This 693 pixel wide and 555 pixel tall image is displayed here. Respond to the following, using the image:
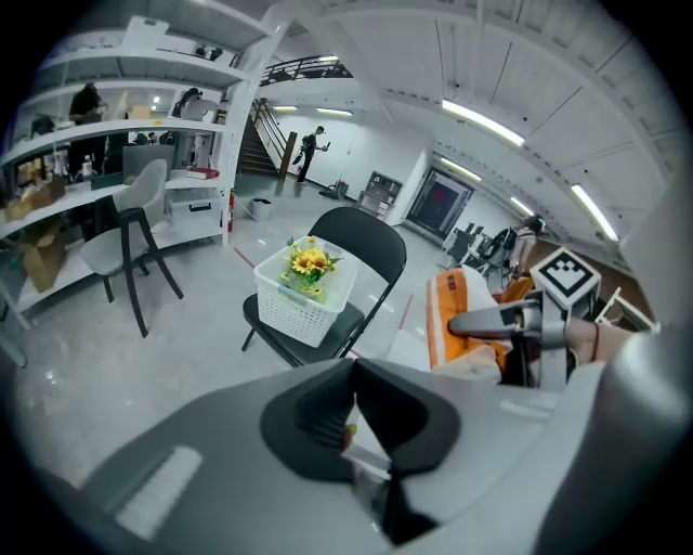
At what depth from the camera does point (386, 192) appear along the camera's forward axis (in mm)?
3846

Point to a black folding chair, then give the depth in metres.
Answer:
(363,244), 0.664 metres

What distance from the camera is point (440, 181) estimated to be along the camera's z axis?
5072mm

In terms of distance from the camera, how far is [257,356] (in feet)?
2.437

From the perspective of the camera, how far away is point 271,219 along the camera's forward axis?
2.134 meters

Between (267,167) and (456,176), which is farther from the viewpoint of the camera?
(456,176)

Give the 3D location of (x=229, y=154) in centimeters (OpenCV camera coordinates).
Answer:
(-116.3, -116.2, 111.0)

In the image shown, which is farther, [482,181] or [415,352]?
[482,181]

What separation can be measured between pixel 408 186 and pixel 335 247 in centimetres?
429.7

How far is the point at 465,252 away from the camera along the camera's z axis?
9.554 feet

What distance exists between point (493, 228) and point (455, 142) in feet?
10.598

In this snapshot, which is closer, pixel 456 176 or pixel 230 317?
pixel 230 317

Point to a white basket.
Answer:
(303, 304)

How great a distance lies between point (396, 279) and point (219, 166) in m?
1.806

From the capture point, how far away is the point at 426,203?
18.266ft

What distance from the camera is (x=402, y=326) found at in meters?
1.389

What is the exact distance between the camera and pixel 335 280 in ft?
2.368

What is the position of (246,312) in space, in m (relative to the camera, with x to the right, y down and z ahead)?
(-0.370, 0.126, 0.509)

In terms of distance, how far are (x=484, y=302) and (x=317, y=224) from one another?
68.0 cm
